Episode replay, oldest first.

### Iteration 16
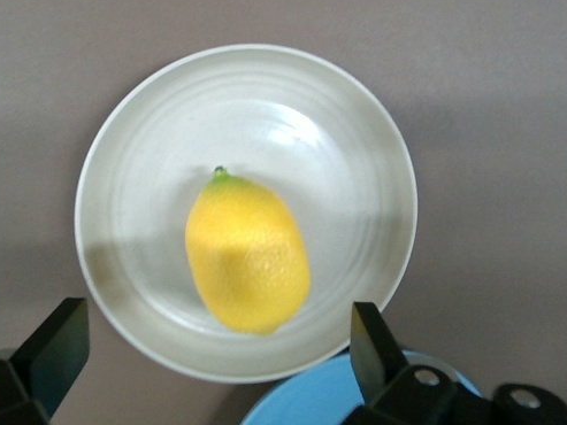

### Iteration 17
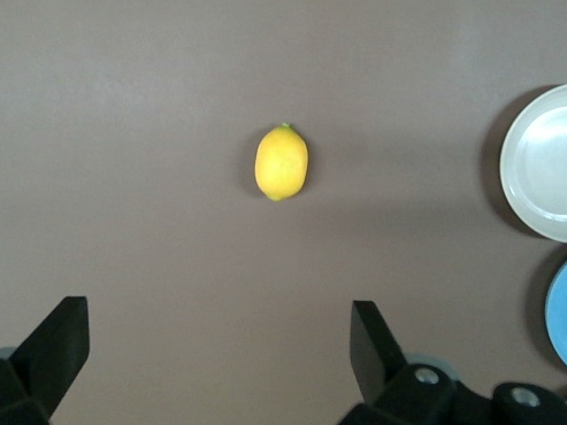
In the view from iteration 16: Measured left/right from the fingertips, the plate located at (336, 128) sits 2.4 inches right.
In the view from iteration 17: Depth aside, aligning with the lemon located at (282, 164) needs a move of 1.9 inches right and 0.8 inches up.
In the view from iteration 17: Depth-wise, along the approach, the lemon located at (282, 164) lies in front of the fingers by 13.9 inches.
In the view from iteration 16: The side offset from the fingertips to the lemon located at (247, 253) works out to 0.4 inches right.
